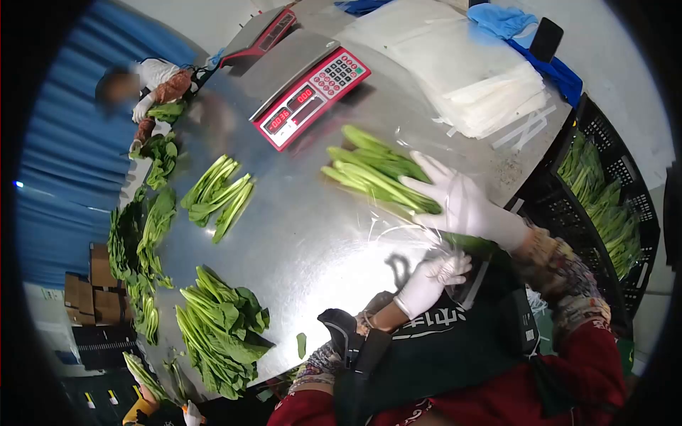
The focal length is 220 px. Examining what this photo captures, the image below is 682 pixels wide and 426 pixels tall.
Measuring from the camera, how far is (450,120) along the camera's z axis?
14.96 inches

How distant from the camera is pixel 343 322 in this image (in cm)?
21.6

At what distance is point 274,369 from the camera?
437 millimetres

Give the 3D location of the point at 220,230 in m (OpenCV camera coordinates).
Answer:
(-0.366, 0.041, 0.549)

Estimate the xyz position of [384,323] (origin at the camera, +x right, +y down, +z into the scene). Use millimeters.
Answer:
(54, 158, 290)

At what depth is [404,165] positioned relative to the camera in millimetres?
333

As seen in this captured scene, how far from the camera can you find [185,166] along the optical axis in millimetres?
793

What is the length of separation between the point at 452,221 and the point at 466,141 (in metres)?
0.208

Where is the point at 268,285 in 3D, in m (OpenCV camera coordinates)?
(-0.190, 0.165, 0.478)

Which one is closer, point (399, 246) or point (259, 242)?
point (399, 246)

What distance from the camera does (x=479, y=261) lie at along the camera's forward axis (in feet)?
1.081

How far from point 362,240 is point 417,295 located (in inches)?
6.51

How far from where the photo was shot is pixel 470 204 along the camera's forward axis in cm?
26.0

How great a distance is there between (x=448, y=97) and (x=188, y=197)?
0.782 meters

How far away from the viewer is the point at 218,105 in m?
0.891

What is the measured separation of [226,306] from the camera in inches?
17.76

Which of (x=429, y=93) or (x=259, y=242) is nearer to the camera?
(x=429, y=93)

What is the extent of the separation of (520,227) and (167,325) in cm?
132.8

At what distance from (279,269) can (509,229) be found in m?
0.456

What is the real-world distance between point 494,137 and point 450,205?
0.766 feet

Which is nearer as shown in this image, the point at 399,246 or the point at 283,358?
the point at 399,246
